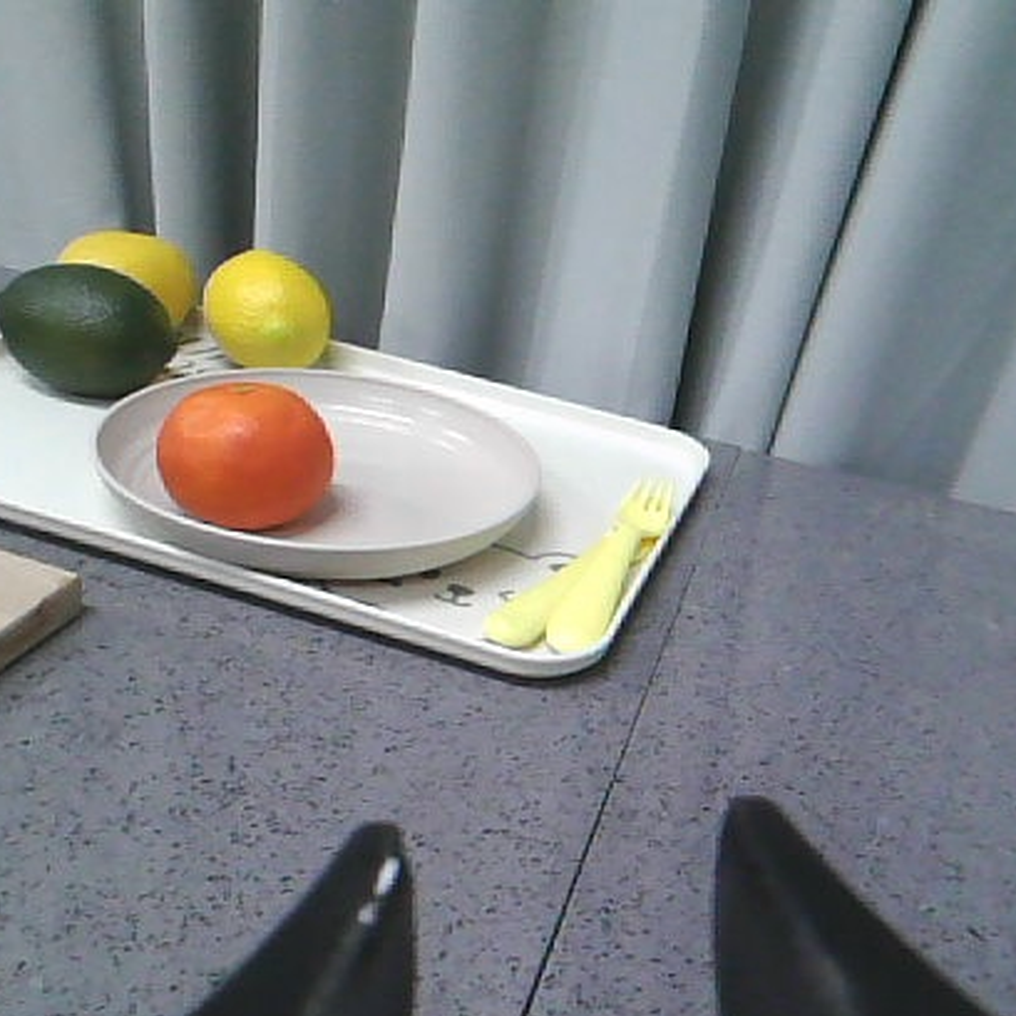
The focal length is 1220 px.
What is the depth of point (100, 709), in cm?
42.2
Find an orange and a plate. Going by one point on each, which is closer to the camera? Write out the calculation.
Orange: pixel (244, 445), depth ≈ 49.7 cm
Plate: pixel (438, 478), depth ≈ 61.4 cm
Comparison: 49.7 < 61.4
Closer: orange
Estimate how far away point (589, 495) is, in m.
0.62
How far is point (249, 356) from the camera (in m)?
0.67
